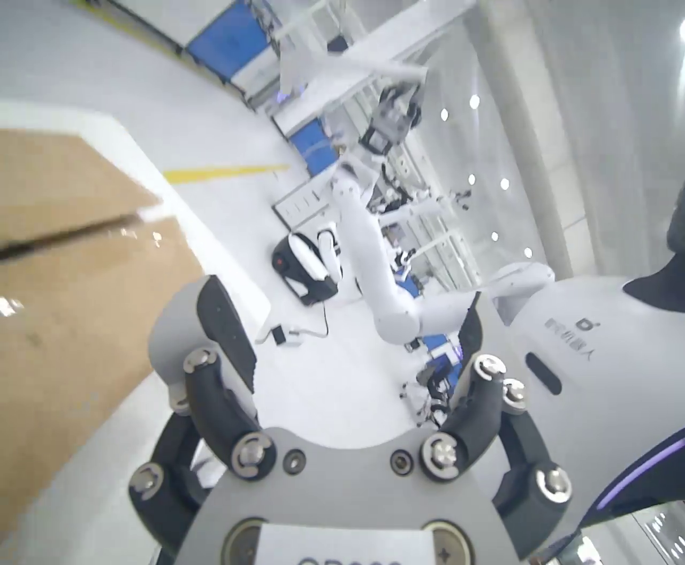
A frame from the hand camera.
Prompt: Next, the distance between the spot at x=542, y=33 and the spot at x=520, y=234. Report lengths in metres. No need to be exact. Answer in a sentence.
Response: The distance of the spot at x=542, y=33 from the spot at x=520, y=234 is about 4.8 m.

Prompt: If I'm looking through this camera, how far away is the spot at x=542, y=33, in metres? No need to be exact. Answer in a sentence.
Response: The range from the camera to the spot at x=542, y=33 is 5.0 m.

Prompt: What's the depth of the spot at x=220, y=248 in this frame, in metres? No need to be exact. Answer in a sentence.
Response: The spot at x=220, y=248 is at a depth of 0.7 m.

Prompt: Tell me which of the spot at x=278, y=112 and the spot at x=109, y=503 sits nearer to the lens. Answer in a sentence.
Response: Checking the spot at x=278, y=112 against the spot at x=109, y=503, the one with less depth is the spot at x=109, y=503.

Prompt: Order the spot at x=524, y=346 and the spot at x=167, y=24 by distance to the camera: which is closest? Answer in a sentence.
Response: Between the spot at x=167, y=24 and the spot at x=524, y=346, the nearer to the camera turns out to be the spot at x=524, y=346.

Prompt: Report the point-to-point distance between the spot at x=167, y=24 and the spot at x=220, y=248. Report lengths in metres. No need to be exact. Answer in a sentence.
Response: The straight-line distance between the spot at x=167, y=24 and the spot at x=220, y=248 is 3.5 m.

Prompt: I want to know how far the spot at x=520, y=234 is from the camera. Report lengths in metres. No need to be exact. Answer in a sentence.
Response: The camera is separated from the spot at x=520, y=234 by 7.4 m.

